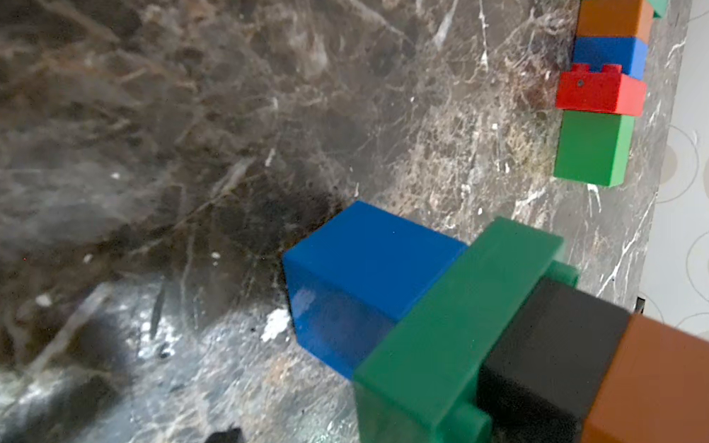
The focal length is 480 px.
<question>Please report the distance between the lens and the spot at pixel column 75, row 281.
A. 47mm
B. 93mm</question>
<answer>B. 93mm</answer>
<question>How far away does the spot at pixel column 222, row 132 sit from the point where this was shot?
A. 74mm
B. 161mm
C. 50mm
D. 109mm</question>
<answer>D. 109mm</answer>
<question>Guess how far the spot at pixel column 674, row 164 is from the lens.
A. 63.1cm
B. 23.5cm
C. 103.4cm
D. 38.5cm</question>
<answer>A. 63.1cm</answer>
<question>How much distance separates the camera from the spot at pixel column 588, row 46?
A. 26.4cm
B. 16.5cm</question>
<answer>A. 26.4cm</answer>
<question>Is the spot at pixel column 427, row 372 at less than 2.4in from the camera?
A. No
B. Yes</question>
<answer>A. No</answer>
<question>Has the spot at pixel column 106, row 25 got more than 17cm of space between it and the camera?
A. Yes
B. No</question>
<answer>B. No</answer>
